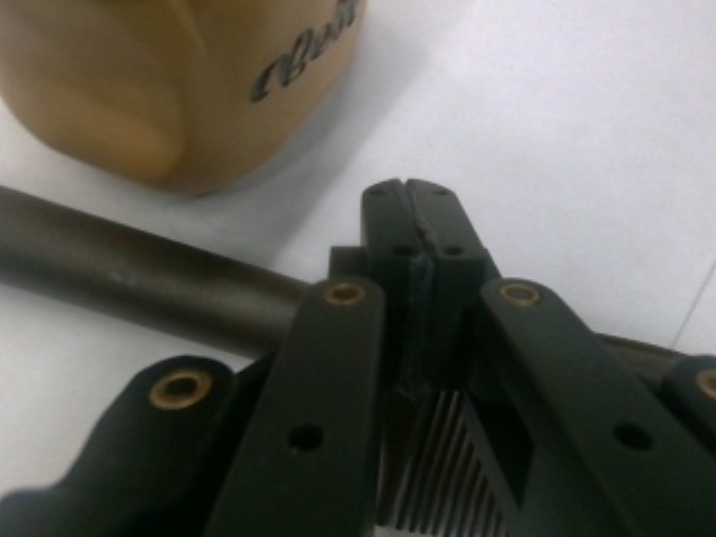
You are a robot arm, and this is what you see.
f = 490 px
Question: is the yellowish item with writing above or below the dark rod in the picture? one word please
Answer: above

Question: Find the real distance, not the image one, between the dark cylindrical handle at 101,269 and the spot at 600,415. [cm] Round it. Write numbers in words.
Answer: Nine centimetres.

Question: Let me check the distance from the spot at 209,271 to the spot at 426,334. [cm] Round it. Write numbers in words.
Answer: Five centimetres.

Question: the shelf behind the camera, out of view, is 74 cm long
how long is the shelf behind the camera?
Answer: 74 cm

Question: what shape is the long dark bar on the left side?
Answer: a cylinder, like a rod

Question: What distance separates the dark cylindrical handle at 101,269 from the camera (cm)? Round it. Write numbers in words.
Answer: Ten centimetres.

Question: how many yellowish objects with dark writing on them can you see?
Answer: just one

